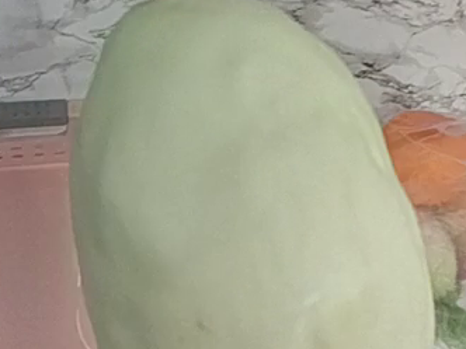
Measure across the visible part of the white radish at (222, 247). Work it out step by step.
True size ~ 5.3 cm
Endpoints: (76, 247), (423, 247)
Apparent size = 423 - 76 = 347 px
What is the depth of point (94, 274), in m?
0.065
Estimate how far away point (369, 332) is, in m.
0.061
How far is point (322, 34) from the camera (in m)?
0.458
